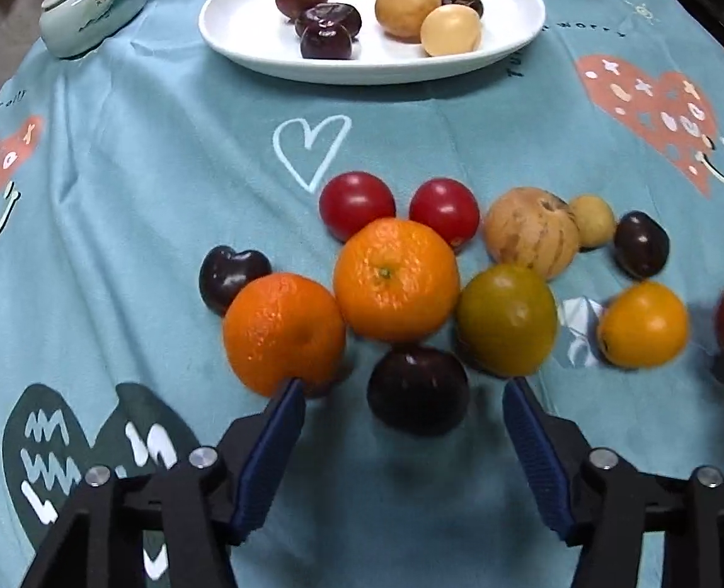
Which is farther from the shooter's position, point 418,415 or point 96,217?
point 96,217

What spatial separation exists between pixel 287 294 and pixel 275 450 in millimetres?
53

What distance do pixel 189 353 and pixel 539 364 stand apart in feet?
0.46

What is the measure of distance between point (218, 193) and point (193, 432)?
113 millimetres

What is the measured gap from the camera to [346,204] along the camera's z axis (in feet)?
0.50

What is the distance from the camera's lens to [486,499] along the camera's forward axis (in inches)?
4.95

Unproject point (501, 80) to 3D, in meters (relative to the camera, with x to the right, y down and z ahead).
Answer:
(0.085, -0.135, 0.206)

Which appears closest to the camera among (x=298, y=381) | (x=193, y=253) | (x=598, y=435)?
(x=298, y=381)

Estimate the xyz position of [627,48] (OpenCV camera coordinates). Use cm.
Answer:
(22.5, -21.6, 22.6)

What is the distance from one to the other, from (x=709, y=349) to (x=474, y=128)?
0.18 metres

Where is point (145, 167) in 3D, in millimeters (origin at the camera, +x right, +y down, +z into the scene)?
(-128, -72, 192)

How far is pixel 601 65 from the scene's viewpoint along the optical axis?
21.5 centimetres

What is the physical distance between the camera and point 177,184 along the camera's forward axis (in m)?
0.19

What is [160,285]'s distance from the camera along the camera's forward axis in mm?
164

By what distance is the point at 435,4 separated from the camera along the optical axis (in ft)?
0.63

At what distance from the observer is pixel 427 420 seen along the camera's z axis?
0.12 meters

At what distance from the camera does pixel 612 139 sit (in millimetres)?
187

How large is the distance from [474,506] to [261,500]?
87 mm

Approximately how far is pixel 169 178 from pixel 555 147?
0.703 feet

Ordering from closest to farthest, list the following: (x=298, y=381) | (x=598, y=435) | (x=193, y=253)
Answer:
(x=298, y=381)
(x=598, y=435)
(x=193, y=253)

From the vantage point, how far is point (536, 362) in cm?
12.7

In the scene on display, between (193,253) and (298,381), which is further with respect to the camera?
(193,253)

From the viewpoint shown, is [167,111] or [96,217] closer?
[96,217]
